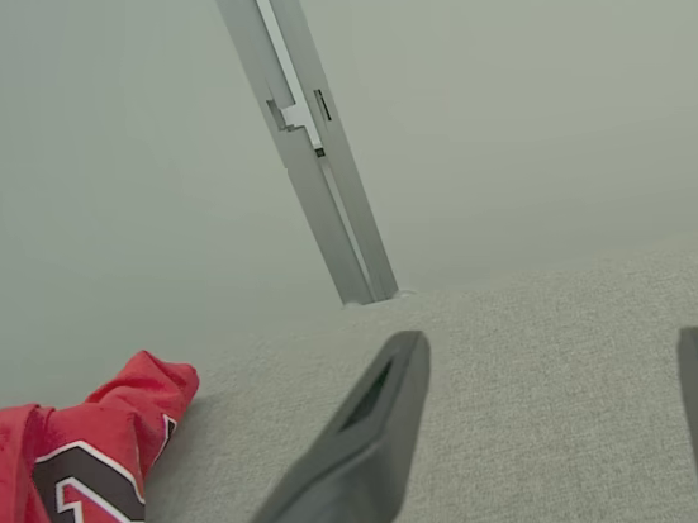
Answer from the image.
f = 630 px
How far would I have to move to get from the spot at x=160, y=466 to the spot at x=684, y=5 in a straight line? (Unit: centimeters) about 64.7 cm
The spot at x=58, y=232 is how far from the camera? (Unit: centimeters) about 87.7 cm
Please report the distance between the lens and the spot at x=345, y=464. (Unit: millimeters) about 83 mm
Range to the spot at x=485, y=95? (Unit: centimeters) about 70.4 cm
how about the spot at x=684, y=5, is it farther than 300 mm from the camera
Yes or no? yes
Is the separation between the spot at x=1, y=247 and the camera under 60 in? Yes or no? yes
